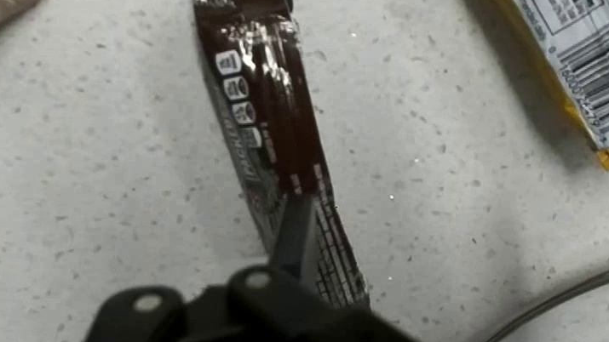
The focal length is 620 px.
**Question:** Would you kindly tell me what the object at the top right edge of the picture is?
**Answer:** It is a partly visible yellow and white package with a barcode on it.

**Question:** How far is the point at 599,206 from me, looking through this camera? Measure in m. Digits only.
**Answer:** 0.232

**Question:** Tell me how far into the scene the point at 449,263 sits, measured from the camera. Measure in m. Digits only.
**Answer:** 0.248

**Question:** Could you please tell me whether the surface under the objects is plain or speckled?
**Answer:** Speckled

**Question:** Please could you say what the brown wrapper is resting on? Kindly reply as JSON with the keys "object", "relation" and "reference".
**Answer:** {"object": "brown wrapper", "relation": "on", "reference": "white speckled surface"}

**Question:** need distance the counter at 113,188 to the point at 280,131
Measure in m. Digits only.
**Answer:** 0.085

**Question:** Could you estimate how far the point at 535,278 is from the camera? Measure in m. Digits only.
**Answer:** 0.246

